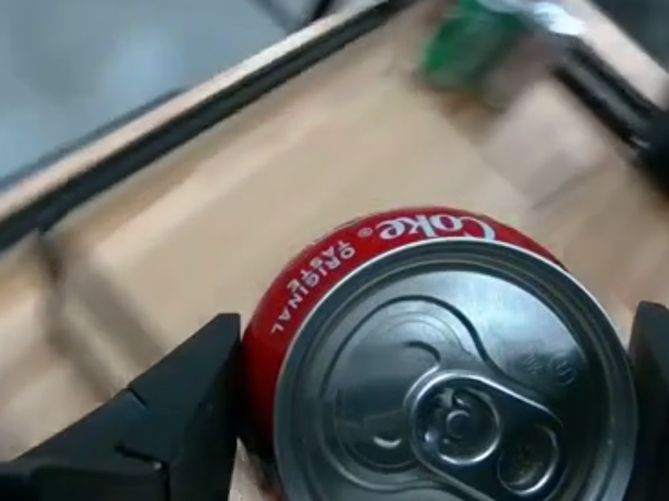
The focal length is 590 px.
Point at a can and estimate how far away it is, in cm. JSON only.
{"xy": [443, 401], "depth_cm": 8.3}
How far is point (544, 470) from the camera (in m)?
0.082
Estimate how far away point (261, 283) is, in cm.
45.9
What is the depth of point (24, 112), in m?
1.439
